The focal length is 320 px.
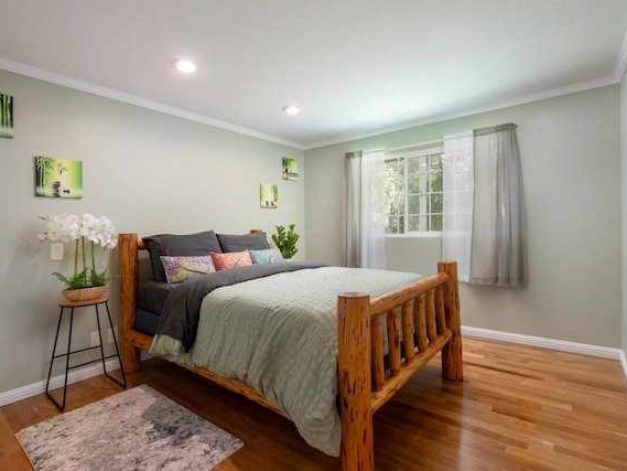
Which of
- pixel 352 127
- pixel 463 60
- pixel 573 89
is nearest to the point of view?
pixel 463 60

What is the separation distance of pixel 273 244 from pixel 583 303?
3.25 metres

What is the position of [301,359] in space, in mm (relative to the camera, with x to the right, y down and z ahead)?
(-58, 568, 1493)

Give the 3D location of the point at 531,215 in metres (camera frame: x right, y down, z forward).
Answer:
(2.07, -0.19, 3.15)

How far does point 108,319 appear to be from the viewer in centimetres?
273

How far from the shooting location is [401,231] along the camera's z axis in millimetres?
4011

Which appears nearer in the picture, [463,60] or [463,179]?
[463,60]

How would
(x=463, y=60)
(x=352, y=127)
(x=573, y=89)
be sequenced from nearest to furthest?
1. (x=463, y=60)
2. (x=573, y=89)
3. (x=352, y=127)

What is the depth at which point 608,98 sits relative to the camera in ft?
9.22

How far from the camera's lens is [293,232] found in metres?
4.52

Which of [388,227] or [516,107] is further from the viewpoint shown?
[388,227]

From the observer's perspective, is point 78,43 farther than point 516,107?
No

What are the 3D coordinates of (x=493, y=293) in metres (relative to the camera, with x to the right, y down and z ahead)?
(1.83, 0.60, 3.37)

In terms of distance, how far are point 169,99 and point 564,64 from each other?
328 cm

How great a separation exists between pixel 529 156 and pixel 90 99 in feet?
13.0

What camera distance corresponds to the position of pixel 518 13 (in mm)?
1897

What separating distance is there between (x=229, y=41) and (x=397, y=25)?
41.3 inches

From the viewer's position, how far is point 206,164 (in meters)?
3.52

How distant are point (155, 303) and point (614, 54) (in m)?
3.87

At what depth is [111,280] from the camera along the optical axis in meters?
2.76

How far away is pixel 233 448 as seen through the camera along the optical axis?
1.72 metres

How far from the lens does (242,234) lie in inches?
153

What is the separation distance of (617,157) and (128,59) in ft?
12.8
